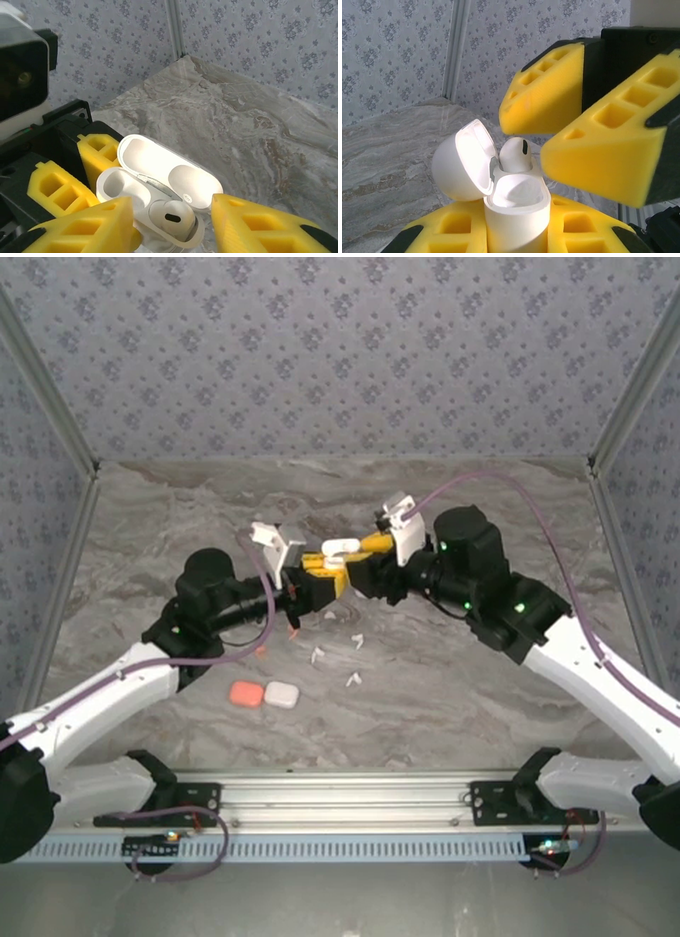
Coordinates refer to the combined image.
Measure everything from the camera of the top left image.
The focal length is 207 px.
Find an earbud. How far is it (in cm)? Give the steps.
Position in the image: (171, 217)
Opposite edges: (153, 203), (192, 228)
Size in pixels = √((192 − 153)² + (228 − 203)²) = 46 px
Real size ≈ 2.2 cm
Depth = focal length × real size / size in pixels = 207 × 2.2 / 46 = 9.9 cm
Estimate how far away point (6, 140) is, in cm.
11.7
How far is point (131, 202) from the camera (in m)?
0.093
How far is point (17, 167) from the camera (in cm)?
10.5
